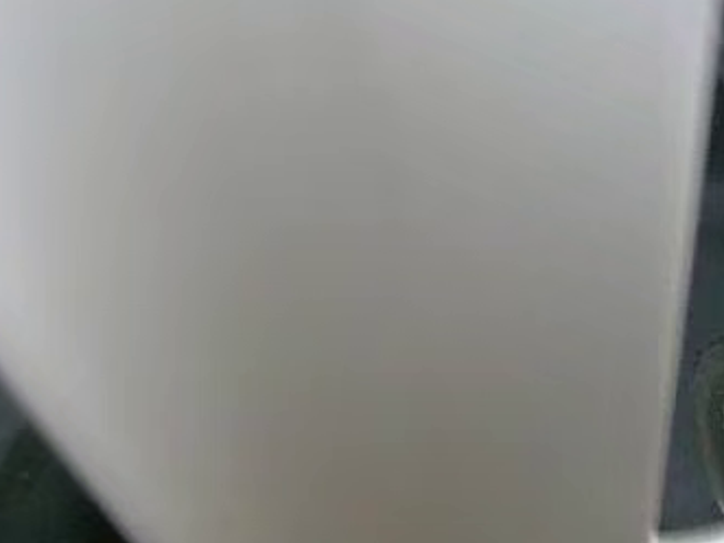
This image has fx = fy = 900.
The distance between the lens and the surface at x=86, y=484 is 65 millimetres.
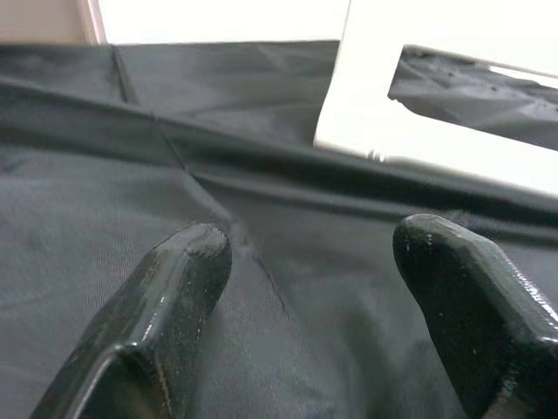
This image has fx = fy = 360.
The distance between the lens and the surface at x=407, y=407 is 108 millimetres.
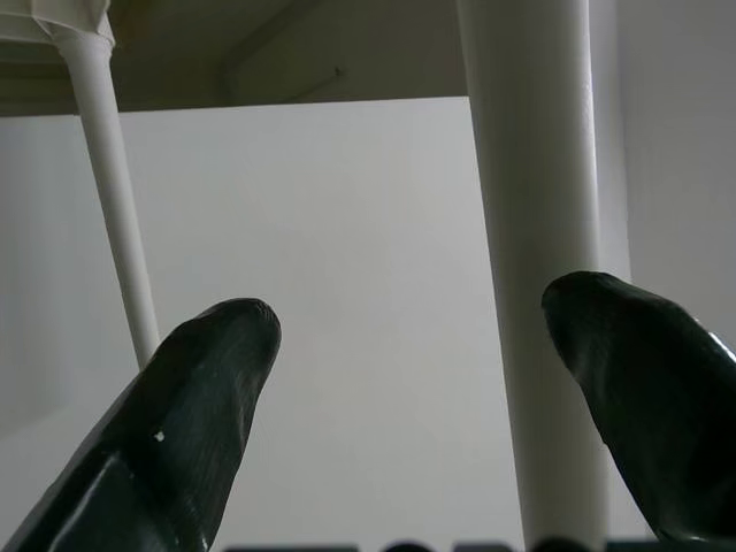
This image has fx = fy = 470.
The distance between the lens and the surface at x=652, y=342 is 69 millimetres.
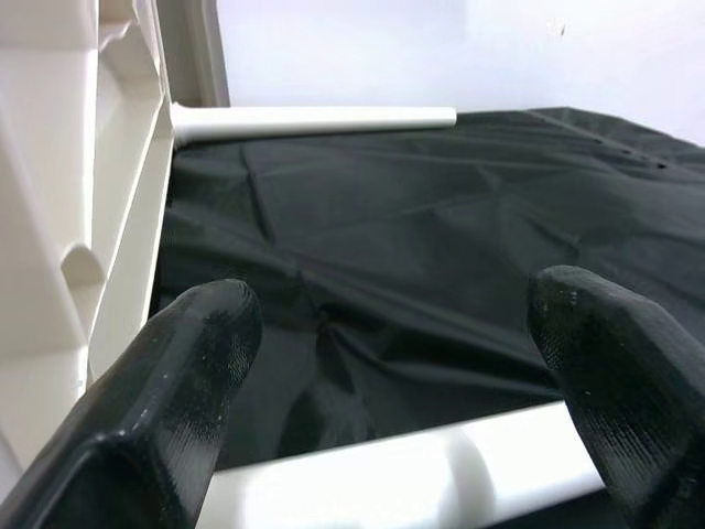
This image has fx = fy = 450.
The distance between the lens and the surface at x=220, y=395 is 77 millimetres.
